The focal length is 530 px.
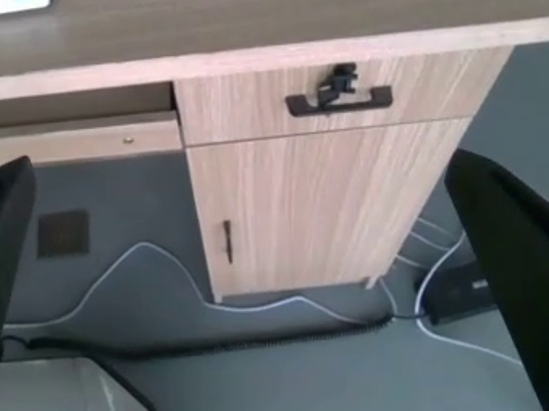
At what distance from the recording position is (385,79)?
0.538m

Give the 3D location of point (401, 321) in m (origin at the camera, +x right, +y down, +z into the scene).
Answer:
(0.266, 0.249, 1.181)

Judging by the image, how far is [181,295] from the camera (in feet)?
3.476

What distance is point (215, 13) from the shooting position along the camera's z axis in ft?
1.563

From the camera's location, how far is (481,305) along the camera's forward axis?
1198 mm

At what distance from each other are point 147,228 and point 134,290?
0.143m

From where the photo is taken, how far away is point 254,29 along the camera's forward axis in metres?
0.468

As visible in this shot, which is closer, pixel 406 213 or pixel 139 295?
pixel 406 213

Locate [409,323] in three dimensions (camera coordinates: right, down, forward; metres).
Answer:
(0.282, 0.252, 1.180)

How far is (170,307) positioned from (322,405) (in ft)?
1.186

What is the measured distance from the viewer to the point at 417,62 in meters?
0.525

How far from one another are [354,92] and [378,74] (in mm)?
32

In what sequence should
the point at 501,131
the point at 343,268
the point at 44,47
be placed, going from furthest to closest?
the point at 501,131
the point at 343,268
the point at 44,47

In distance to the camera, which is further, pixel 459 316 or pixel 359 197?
pixel 459 316

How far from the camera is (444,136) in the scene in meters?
0.658

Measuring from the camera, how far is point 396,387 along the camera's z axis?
110.8cm

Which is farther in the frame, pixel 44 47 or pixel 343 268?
pixel 343 268

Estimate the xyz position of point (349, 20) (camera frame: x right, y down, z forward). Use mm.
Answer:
(65, -165, 476)

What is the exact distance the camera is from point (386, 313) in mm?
1193

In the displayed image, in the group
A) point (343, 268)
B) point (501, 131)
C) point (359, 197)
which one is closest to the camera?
point (359, 197)

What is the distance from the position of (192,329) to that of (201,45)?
698mm

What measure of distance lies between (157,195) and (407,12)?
792mm

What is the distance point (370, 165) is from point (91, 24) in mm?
383
